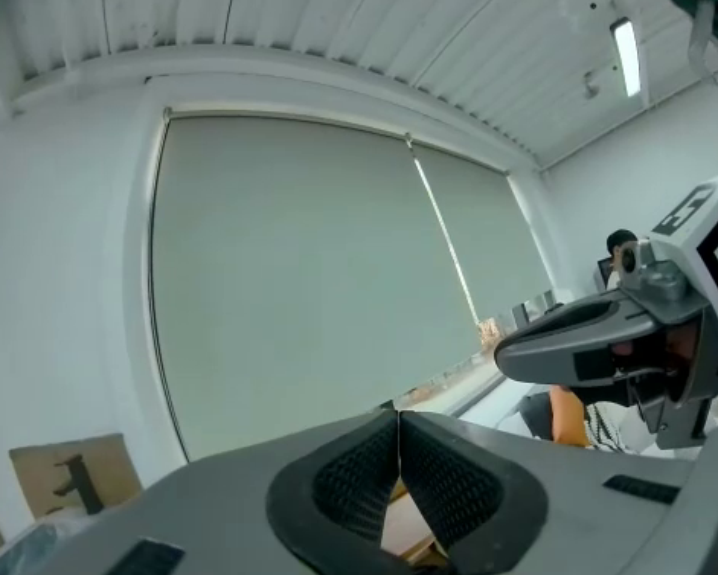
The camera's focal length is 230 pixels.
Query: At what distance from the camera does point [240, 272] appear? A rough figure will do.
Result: 109 cm
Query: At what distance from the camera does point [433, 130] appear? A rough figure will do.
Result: 196 cm
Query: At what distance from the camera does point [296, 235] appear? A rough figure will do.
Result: 127 cm
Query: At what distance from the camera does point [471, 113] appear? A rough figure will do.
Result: 214 cm
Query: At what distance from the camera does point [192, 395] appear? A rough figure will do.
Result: 85 cm
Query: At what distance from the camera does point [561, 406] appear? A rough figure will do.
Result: 95 cm
